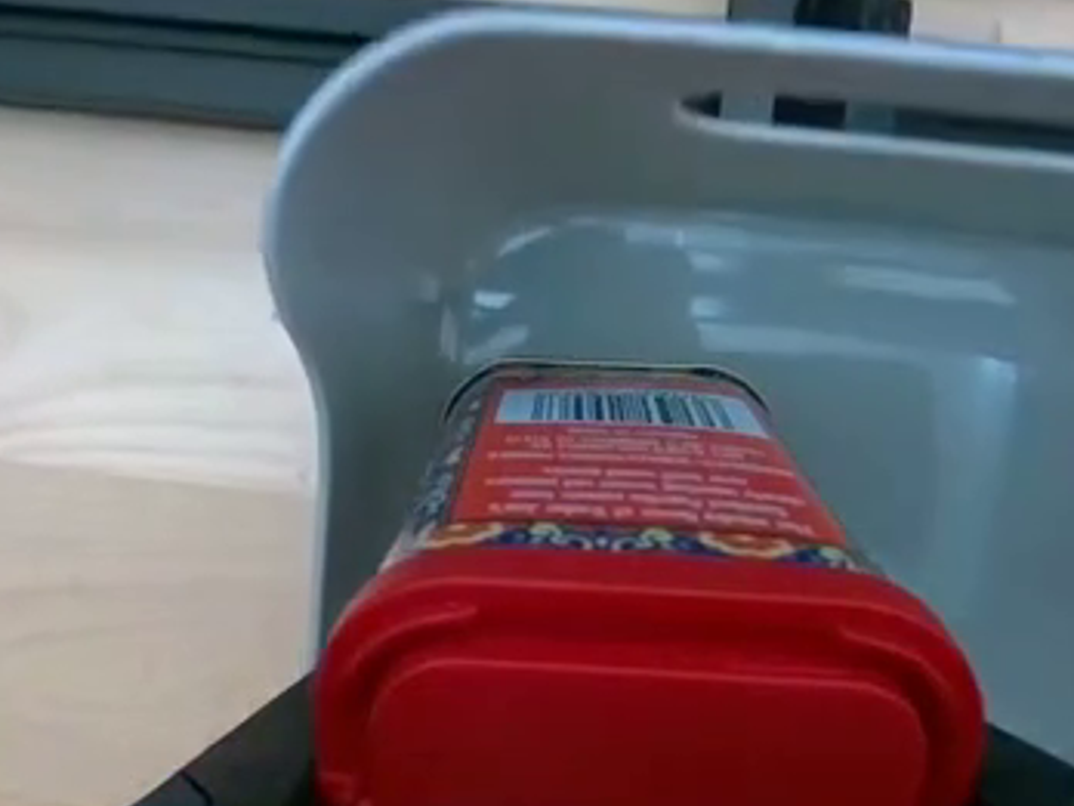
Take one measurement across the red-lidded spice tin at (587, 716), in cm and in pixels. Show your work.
Actual size ~ 4.4 cm
Endpoints: (316, 716), (979, 716)
Apparent size = 979 - 316 = 663 px
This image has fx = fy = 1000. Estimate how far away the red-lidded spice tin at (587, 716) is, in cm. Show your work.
Depth = focal length * actual size / apparent size = 1000 * 4.4 / 663 = 6.6 cm
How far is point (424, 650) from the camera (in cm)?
6.6
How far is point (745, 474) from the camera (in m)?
0.09
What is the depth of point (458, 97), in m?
0.10
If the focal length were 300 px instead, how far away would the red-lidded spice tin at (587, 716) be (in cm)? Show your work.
Depth = focal length * actual size / apparent size = 300 * 4.4 / 663 = 2.0 cm
